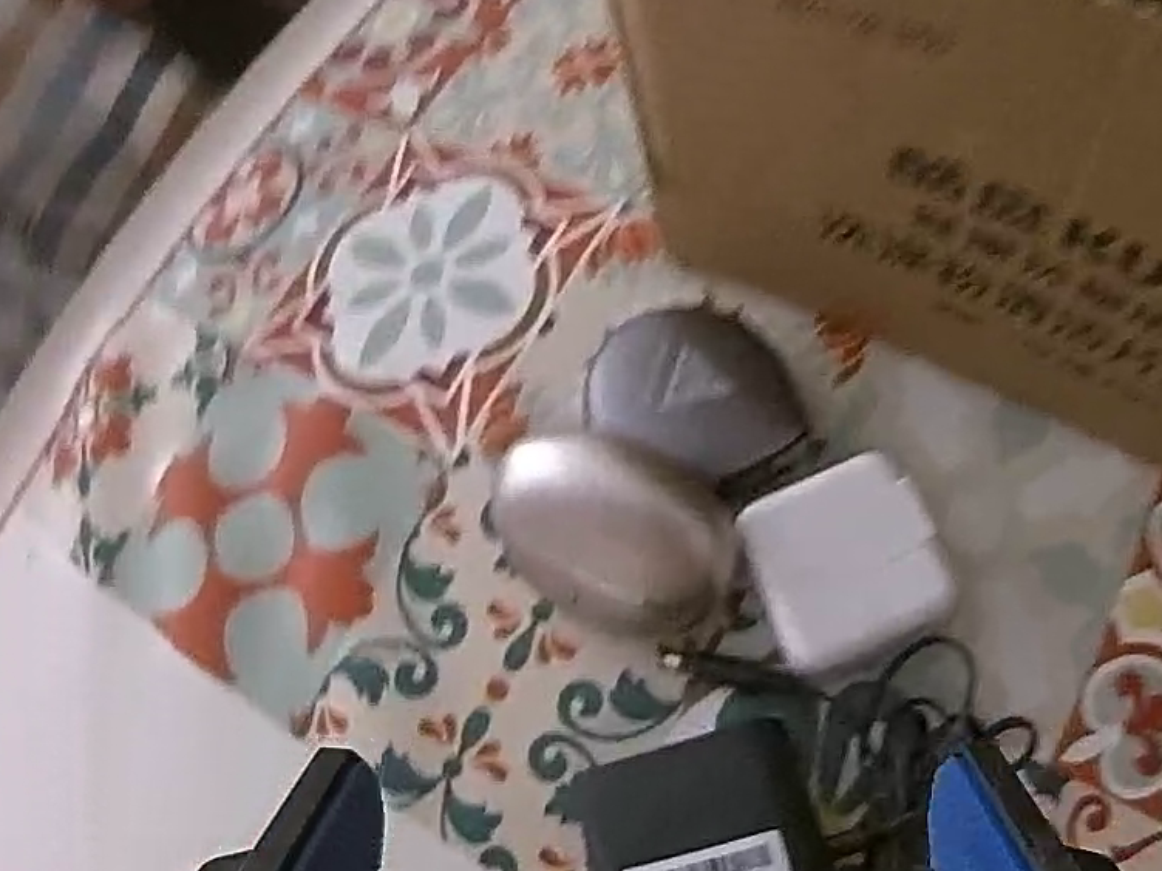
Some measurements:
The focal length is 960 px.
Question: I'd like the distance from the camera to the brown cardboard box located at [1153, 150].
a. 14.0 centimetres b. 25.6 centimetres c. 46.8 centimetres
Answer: a. 14.0 centimetres

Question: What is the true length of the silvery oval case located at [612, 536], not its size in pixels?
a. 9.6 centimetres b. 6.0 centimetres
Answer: b. 6.0 centimetres

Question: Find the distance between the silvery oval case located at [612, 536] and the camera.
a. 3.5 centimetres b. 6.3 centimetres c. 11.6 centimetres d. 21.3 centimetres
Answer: d. 21.3 centimetres

